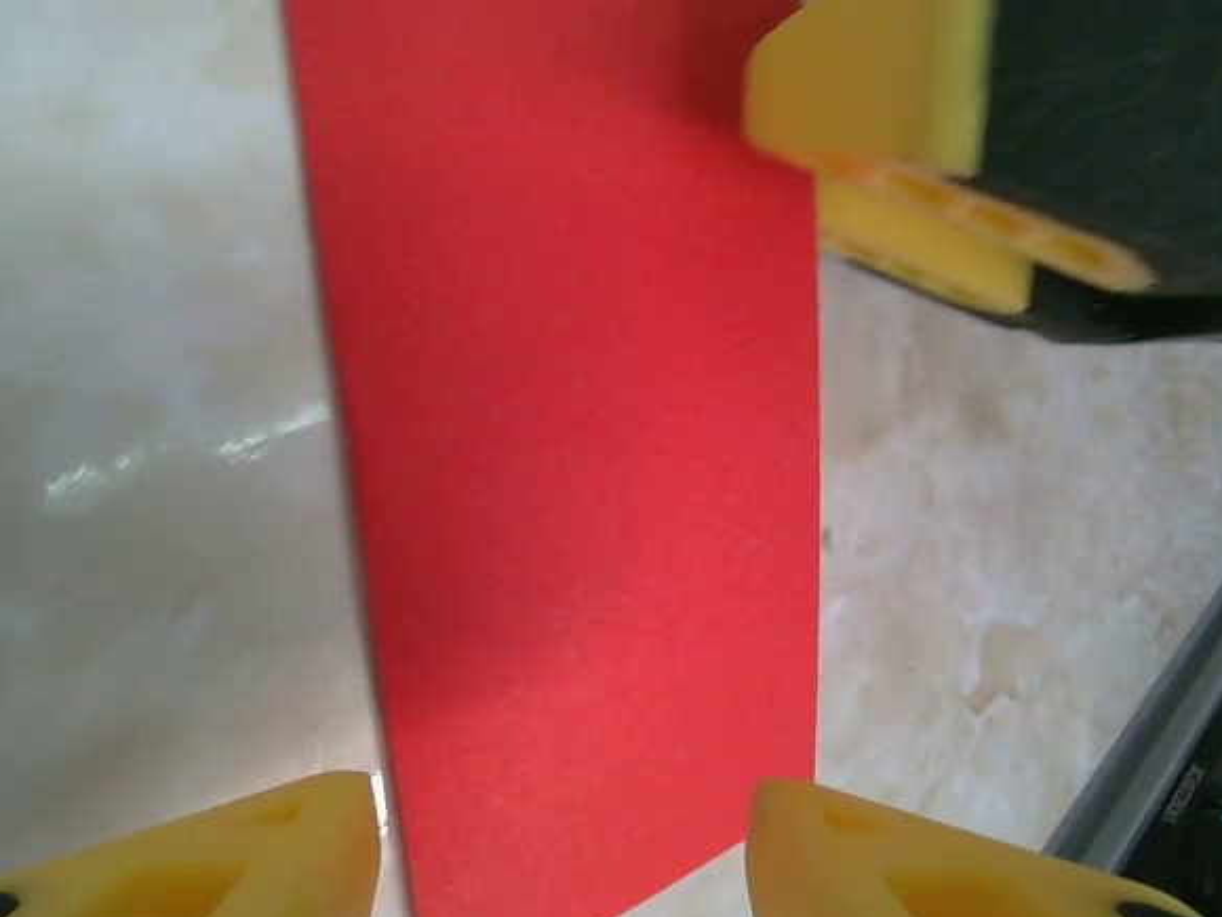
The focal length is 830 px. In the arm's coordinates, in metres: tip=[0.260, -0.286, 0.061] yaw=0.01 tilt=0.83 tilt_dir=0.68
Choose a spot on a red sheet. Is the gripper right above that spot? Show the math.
Red sheet: at (567, 272)
Going straight down, the gripper lands at: (367, 735)
Gap right in the picture ≈ 0.033 m
Gap up in the picture ≈ 0.077 m
Picture right, in the arm's axes = (cos(yaw), sin(yaw)) = (cos(0.01), sin(0.01)) = (1.000, 0.010)
Picture up, in the arm's axes = (-sin(yaw), cos(yaw)) = (-0.010, 1.000)
Move = gap right × picture right + gap up × picture up = 0.033 × (1.000, 0.010) + 0.077 × (-0.010, 1.000) = (0.032, 0.077) m
New position = tip + move = (0.260, -0.286) + (0.032, 0.077) = (0.292, -0.209) m
Distance to move = √(0.032² + 0.077²) = 0.083 m
Lined up (within 0.02 m)? 0.083 ≥ 0.02, so no
